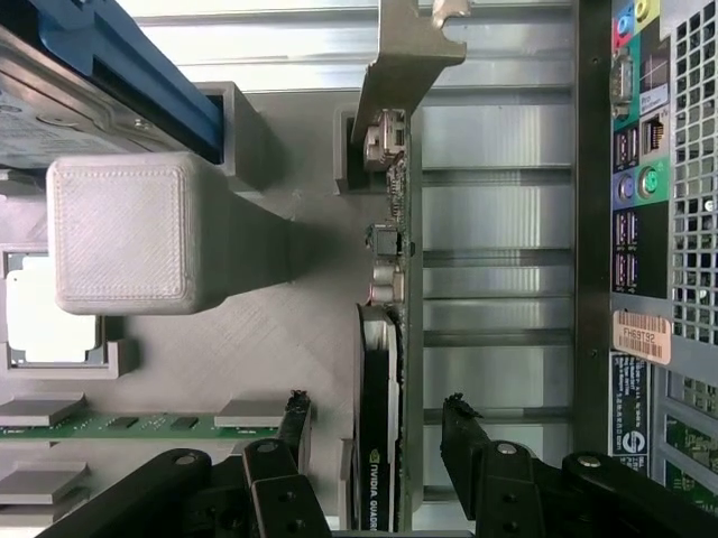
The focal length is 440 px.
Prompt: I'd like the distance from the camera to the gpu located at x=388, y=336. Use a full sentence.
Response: The estimated depth of the gpu located at x=388, y=336 from the camera is 14 cm.

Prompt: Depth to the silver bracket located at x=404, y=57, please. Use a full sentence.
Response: The camera is separated from the silver bracket located at x=404, y=57 by 9 cm.

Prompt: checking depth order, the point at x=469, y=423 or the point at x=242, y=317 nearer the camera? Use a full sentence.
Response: Of the point at x=469, y=423 and the point at x=242, y=317, the shallower in depth is the point at x=469, y=423.

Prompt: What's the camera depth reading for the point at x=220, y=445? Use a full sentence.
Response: From where the picture was taken, the point at x=220, y=445 is about 19 cm away.

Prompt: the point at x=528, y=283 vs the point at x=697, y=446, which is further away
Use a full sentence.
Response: Between the point at x=697, y=446 and the point at x=528, y=283, the one that lies farther from the camera is the point at x=528, y=283.

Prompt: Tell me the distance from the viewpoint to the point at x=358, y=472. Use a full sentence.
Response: Looking through the camera, the point at x=358, y=472 is about 14 cm away.

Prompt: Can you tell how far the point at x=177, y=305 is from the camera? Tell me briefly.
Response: The depth of the point at x=177, y=305 is 8 cm.

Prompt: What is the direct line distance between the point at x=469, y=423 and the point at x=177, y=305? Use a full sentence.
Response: The direct distance between the point at x=469, y=423 and the point at x=177, y=305 works out to 9 cm.

